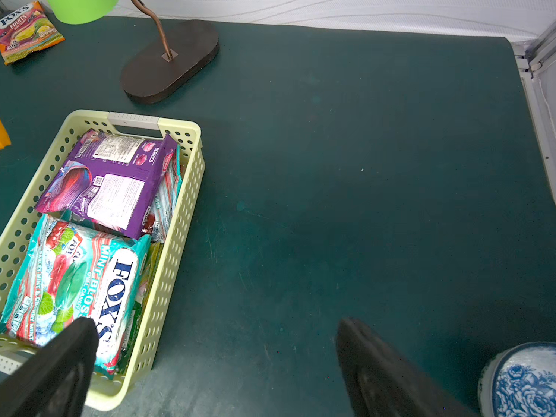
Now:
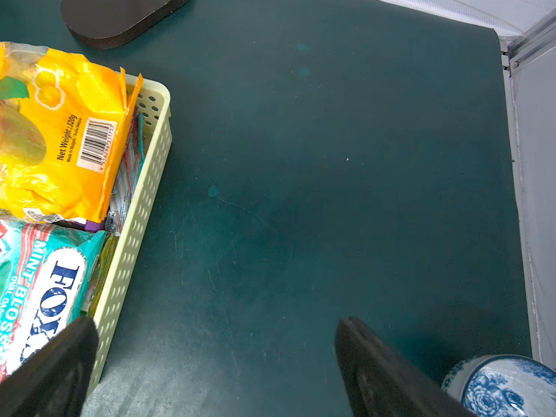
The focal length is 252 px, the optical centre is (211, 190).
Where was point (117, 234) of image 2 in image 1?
[162, 241]
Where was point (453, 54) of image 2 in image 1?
[463, 66]
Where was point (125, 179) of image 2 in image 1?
[167, 196]
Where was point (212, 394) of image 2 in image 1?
[248, 383]
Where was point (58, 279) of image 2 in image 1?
[118, 272]
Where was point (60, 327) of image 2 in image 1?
[120, 309]
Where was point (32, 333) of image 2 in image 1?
[102, 314]
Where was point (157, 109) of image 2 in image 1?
[192, 142]
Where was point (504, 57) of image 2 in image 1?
[522, 61]
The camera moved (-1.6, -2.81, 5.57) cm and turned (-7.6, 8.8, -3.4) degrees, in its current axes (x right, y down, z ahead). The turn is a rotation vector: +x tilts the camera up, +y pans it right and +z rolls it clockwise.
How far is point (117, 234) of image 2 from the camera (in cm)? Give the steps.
Same point in image 1: (162, 241)
Lens distortion: small
Corrected for the turn = (162, 241) rotated by (7.6, -8.8, 3.4) degrees = (119, 204)
Parallax in y = 204 − 234 = -30 px
Pixels from centre = 204 − 190 = 14 px
Depth = (focal length × move down − pixels from centre × move ahead) ÷ parallax = (252 × (-2.81) − 14 × 5.57) ÷ (-30) = (-708.12 − 77.98) ÷ (-30) = -786.1 ÷ (-30) = 26.2 cm
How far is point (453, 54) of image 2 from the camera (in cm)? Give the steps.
Same point in image 1: (463, 66)
Lens distortion: small, but non-square pixels can throw off triangulation
Depth ≈ 40.3 cm
